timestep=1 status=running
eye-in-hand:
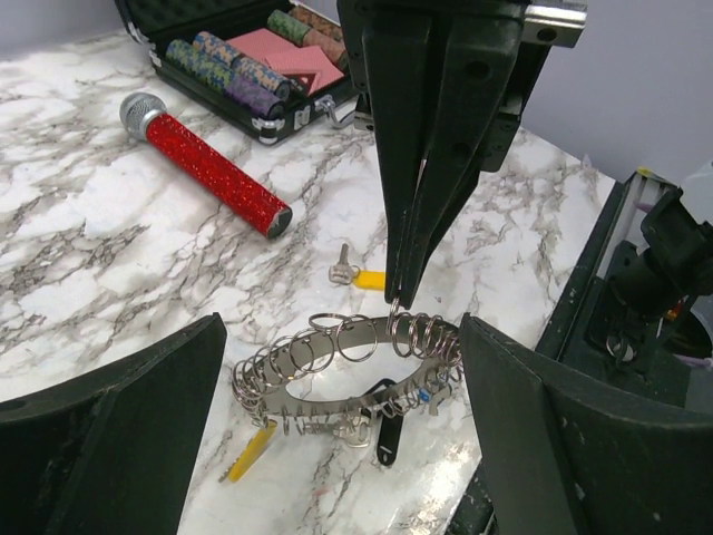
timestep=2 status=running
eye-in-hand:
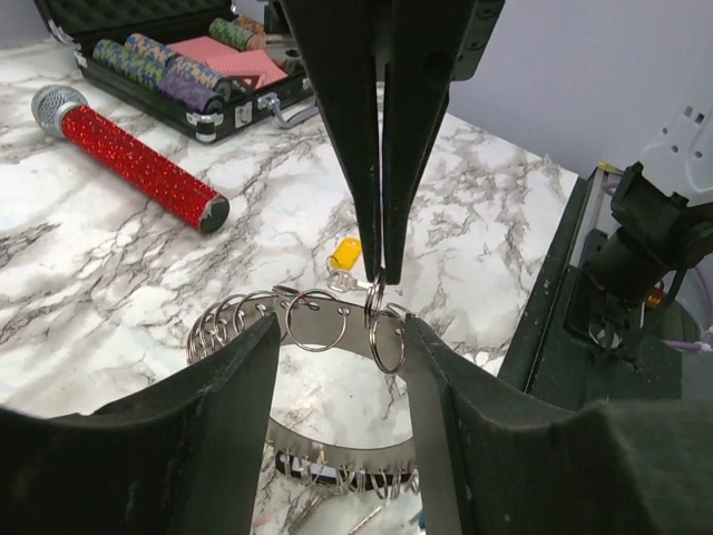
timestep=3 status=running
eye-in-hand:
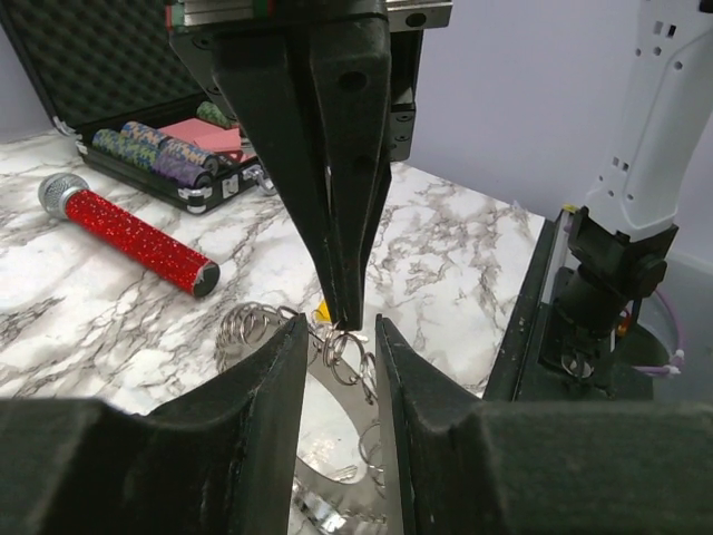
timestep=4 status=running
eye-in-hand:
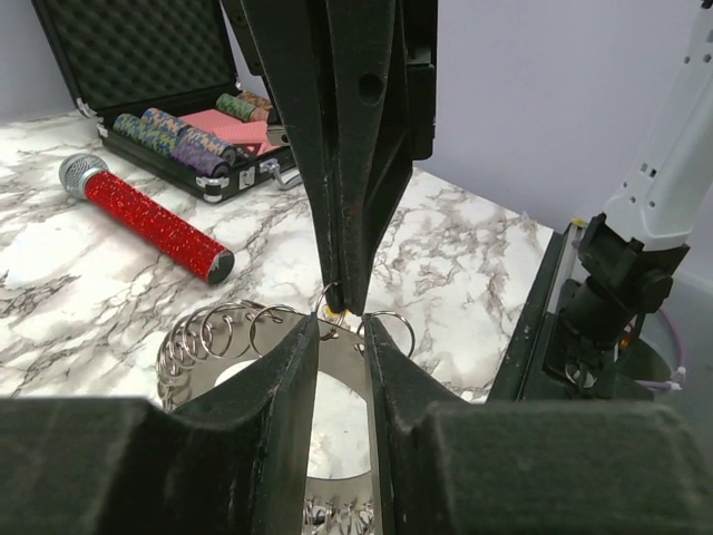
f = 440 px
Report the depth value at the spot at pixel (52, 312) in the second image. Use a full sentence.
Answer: The camera sees the spot at pixel (52, 312) in the second image at a depth of 31.1 cm.
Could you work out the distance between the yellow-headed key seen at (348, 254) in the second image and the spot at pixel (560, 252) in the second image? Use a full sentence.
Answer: The vector from the yellow-headed key seen at (348, 254) in the second image to the spot at pixel (560, 252) in the second image has a length of 26.4 cm.
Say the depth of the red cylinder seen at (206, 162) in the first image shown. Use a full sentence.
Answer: The distance between the camera and the red cylinder seen at (206, 162) in the first image shown comes out to 45.2 cm.
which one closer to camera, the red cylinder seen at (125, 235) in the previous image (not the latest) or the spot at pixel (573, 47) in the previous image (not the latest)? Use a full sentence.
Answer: In the comparison between the red cylinder seen at (125, 235) in the previous image (not the latest) and the spot at pixel (573, 47) in the previous image (not the latest), the closer to the camera is the red cylinder seen at (125, 235) in the previous image (not the latest).
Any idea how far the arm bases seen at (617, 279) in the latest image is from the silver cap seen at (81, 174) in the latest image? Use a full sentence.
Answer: As the crow flies, the arm bases seen at (617, 279) in the latest image to the silver cap seen at (81, 174) in the latest image is 56.5 cm.
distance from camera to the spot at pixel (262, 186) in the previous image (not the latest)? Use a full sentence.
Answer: The spot at pixel (262, 186) in the previous image (not the latest) has a depth from the camera of 59.9 cm.
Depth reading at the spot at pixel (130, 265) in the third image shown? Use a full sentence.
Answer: The camera sees the spot at pixel (130, 265) in the third image shown at a depth of 45.0 cm.
